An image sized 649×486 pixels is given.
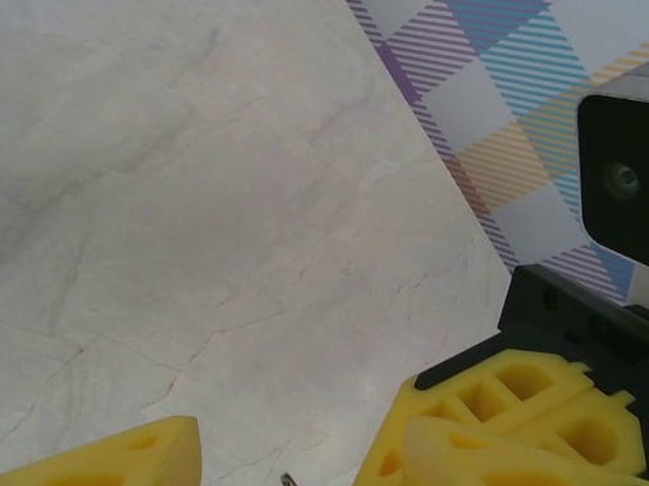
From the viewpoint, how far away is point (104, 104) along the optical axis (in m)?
0.33

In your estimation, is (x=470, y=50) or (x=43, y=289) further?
(x=470, y=50)

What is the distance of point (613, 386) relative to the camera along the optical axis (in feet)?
0.38

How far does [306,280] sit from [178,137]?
14.2 centimetres

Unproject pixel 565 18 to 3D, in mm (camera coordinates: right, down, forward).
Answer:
(261, -244, 568)

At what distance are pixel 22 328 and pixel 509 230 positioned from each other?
1.947 feet

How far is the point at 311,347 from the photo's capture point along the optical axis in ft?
1.22

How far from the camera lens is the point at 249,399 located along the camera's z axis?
318 millimetres

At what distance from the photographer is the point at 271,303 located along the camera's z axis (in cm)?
36.1

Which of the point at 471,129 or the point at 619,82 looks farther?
the point at 471,129

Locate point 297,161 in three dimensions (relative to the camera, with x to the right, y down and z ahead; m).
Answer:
(-0.024, -0.070, 0.440)

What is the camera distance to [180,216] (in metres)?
0.34

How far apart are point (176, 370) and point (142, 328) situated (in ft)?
0.10

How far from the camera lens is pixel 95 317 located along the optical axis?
0.27 metres

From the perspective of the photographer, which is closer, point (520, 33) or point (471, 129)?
point (520, 33)

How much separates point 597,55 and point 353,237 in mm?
352

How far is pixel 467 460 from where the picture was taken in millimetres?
73

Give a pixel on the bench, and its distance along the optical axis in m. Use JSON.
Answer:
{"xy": [150, 196], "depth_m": 0.326}
